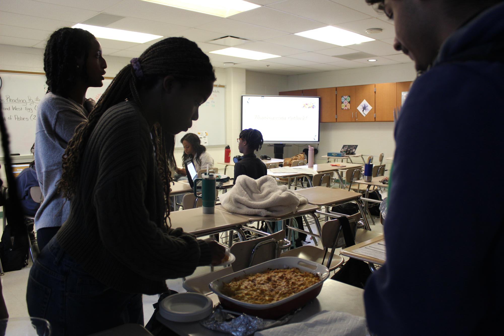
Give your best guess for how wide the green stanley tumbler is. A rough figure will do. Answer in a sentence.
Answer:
The width across the green stanley tumbler works out to 12 centimeters.
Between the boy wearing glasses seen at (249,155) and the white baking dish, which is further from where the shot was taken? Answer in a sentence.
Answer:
In terms of distance to the camera, between the white baking dish and the boy wearing glasses seen at (249,155) the larger belongs to the boy wearing glasses.
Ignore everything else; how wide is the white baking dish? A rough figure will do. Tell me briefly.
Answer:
Edge to edge, the white baking dish spans 19 centimeters.
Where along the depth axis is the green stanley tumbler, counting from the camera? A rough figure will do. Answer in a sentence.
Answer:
Measured from the camera, the green stanley tumbler is 309 centimeters away.
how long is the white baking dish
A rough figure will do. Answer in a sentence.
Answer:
Judging from the image, the white baking dish is about 39 centimeters long.
